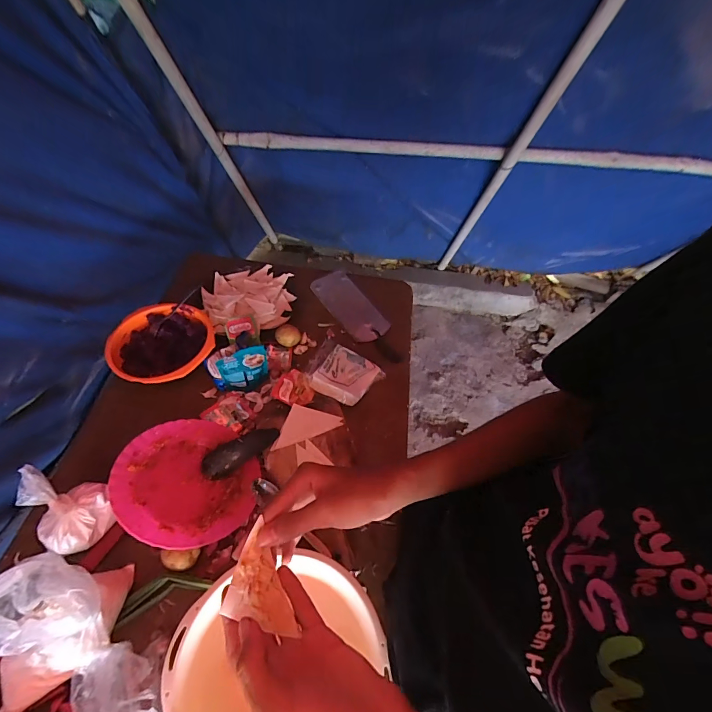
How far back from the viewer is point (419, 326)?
202.1 centimetres

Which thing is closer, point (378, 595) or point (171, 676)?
point (171, 676)

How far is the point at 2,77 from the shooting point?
69.6 cm

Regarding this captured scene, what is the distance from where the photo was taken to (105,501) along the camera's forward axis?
1.820 feet

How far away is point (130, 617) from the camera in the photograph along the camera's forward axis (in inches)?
20.46

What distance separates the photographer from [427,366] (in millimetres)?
1788

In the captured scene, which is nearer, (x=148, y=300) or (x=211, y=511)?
(x=211, y=511)

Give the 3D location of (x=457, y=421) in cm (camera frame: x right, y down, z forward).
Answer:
(45.2, 29.0, 164.0)

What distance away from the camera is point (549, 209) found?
1.49 m

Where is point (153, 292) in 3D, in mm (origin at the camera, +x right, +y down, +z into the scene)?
(-645, -202, 1176)

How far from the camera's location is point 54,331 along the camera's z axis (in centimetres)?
86.3

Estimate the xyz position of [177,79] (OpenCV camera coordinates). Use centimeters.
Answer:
(-49.2, -76.2, 101.9)

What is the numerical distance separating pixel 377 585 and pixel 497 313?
177.5 cm

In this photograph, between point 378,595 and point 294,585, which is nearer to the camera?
point 294,585

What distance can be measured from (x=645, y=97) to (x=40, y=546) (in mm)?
1646

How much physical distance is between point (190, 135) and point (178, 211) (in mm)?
239

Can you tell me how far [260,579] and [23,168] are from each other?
0.96 m

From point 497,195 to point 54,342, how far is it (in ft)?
4.92

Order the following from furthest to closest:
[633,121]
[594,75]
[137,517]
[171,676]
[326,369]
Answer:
[633,121], [594,75], [326,369], [137,517], [171,676]

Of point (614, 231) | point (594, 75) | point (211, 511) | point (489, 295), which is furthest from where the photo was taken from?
point (489, 295)

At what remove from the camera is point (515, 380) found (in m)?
1.80

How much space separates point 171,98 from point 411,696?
1394 millimetres

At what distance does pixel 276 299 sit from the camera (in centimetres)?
90.5
